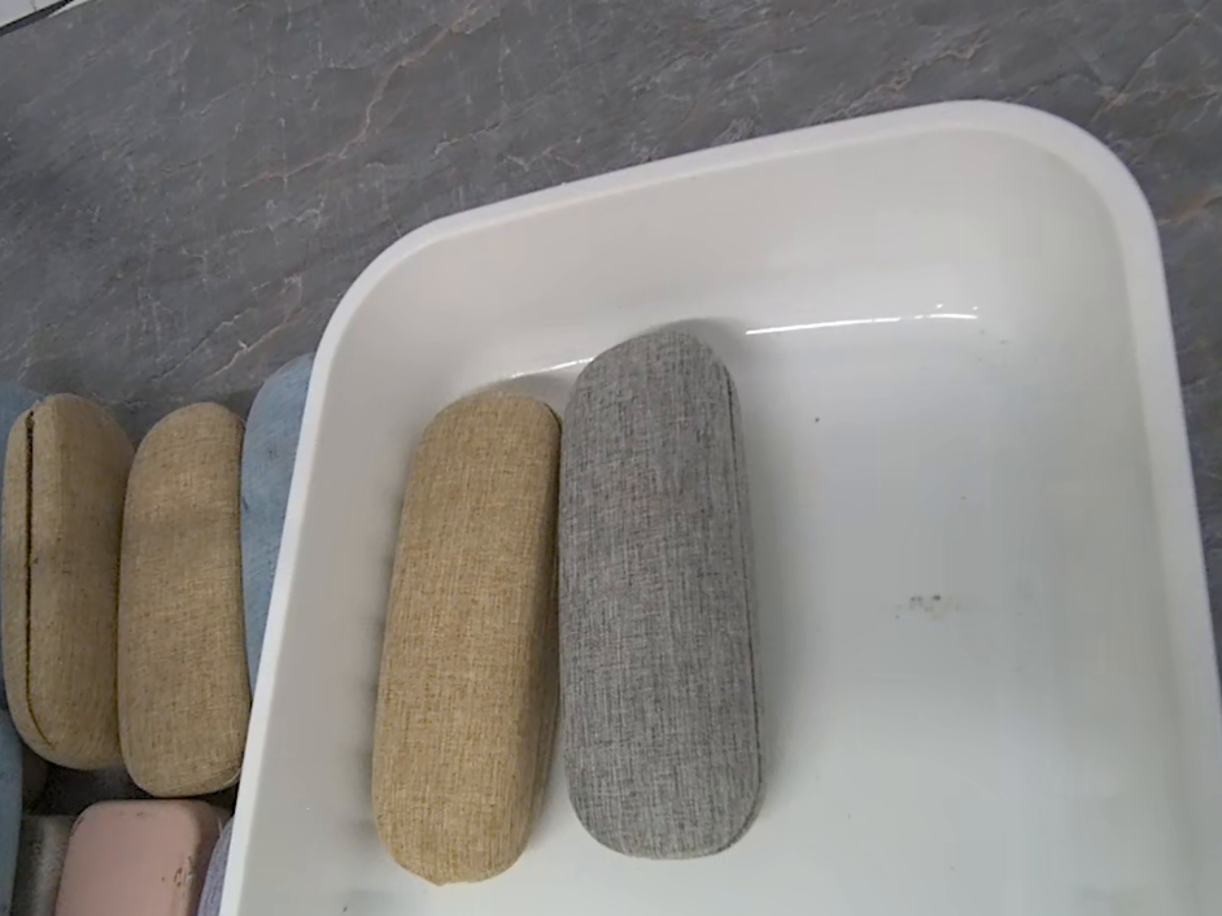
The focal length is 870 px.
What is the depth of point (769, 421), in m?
0.30
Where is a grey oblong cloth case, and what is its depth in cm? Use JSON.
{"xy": [659, 670], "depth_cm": 25.7}
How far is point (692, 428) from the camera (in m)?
0.28
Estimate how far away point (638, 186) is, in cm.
26.6
